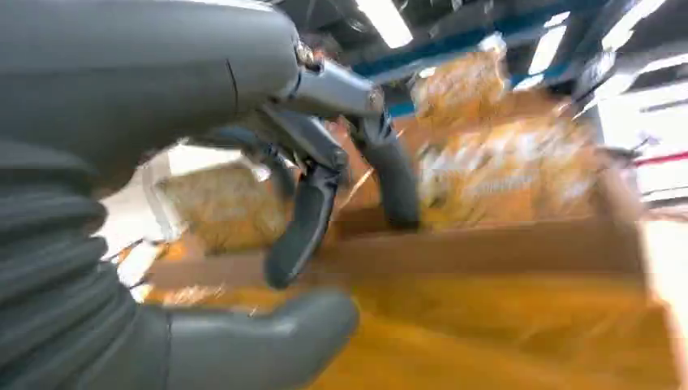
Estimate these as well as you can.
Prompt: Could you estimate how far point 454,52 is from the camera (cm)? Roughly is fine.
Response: 329 cm

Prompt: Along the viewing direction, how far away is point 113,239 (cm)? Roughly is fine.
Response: 83 cm

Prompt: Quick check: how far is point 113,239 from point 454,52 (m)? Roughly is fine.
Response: 3.27 m

